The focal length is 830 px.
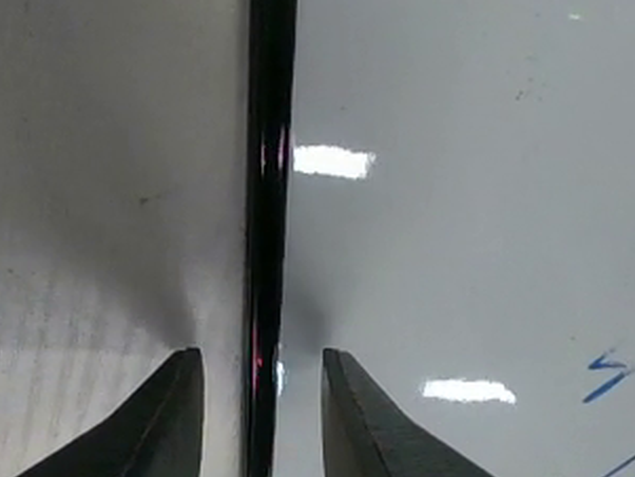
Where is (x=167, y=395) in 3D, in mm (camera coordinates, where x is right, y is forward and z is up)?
(-21, 115, -22)

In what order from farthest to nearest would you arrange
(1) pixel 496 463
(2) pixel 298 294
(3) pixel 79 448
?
(1) pixel 496 463 → (2) pixel 298 294 → (3) pixel 79 448

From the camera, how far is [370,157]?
0.140 metres

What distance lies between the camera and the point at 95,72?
0.119 metres

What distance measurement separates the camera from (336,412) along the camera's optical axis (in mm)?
114

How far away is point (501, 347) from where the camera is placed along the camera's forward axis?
0.576 ft

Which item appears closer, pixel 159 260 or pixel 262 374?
pixel 159 260

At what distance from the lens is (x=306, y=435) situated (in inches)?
6.91

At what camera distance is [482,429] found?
0.621 feet

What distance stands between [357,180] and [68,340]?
5.8cm

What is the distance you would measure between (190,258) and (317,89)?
36mm

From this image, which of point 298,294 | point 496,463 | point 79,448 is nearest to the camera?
point 79,448

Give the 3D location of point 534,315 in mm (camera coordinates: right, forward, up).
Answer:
(45, 173, -16)

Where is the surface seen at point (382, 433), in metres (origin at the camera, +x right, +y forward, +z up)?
(0.008, 0.101, -0.024)

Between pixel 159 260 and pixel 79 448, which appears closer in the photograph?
pixel 79 448

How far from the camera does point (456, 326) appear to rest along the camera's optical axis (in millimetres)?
168

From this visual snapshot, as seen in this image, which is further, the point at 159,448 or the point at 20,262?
the point at 20,262

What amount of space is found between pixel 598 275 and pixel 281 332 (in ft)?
0.217

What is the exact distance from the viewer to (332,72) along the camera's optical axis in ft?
0.426

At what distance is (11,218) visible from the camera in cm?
12.7

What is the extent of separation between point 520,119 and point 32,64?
0.080m

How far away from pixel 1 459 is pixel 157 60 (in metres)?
0.085
